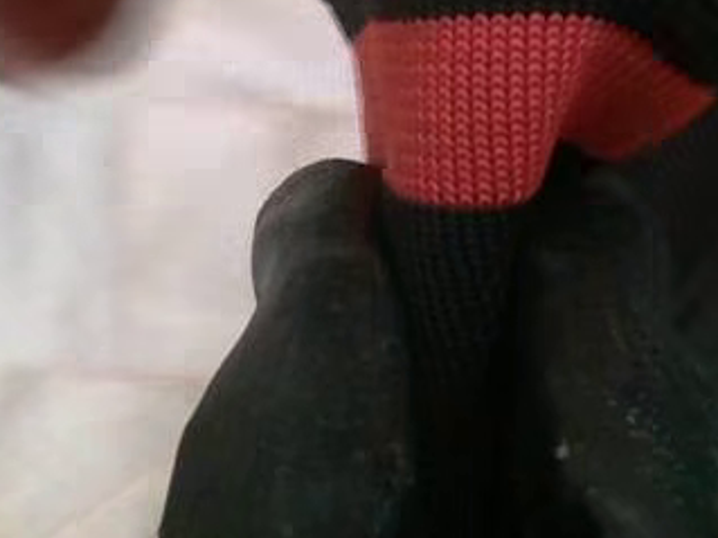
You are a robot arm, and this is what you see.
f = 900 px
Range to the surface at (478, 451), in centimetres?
Its depth is about 7.0 centimetres.
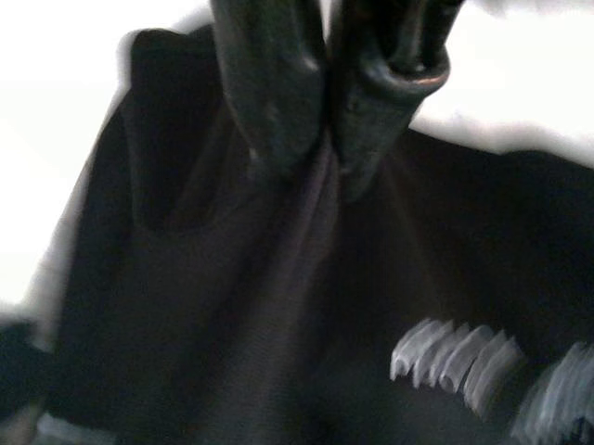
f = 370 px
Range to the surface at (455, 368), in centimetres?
Its depth is about 16.3 centimetres.
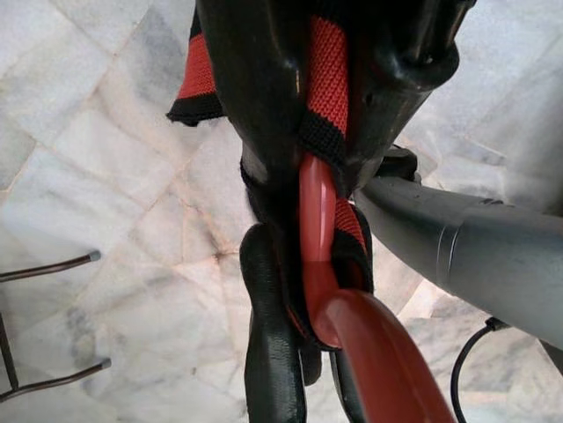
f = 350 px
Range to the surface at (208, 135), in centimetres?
Its depth is about 81.4 centimetres.
